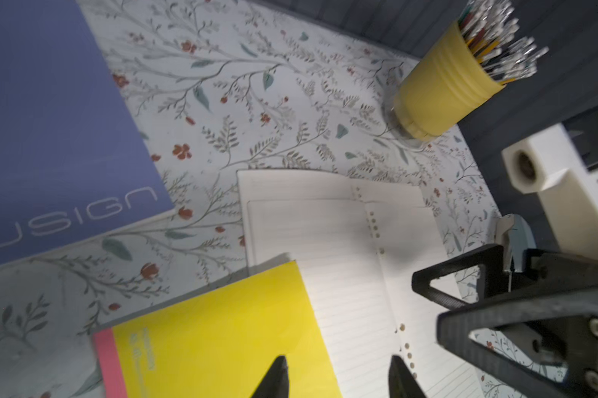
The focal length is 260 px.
Along the approach direction, how far is the notebook seen at (186, 360) past the fingertips? (in centimeters) Answer in a sentence.
Moving straight along its axis, the tool tip reaches the level of the notebook seen at (186, 360) after 6.7cm.

what is distance of the yellow pencil cup to the camera
(in centimeters) Answer in a sentence.
From the lens, the yellow pencil cup is about 36.7cm away.

To aim at the yellow pencil cup, where should the TCP go, across and up or down? (in centimeters) Answer in a sentence.
The end effector points straight at the yellow pencil cup after shifting 15.9cm to the right and 8.8cm up.

From the jaws, how far left or right is the notebook seen at (186, 360)? (in centimeters) Answer in a sentence.
The lateral move that lines the hand up with the notebook seen at (186, 360) is 11.4cm to the left.

